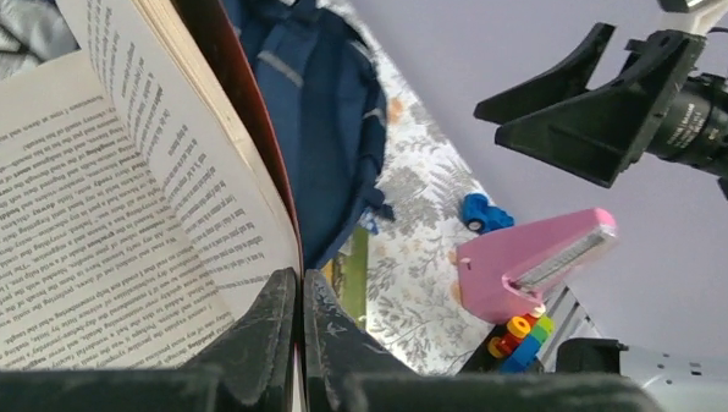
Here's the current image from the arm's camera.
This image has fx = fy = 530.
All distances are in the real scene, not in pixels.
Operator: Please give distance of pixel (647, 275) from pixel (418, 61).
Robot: About 512 mm.
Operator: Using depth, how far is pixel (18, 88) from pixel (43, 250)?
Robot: About 75 mm.
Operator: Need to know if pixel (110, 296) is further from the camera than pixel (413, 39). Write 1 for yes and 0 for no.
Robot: 0
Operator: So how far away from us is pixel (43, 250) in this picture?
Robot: About 225 mm.
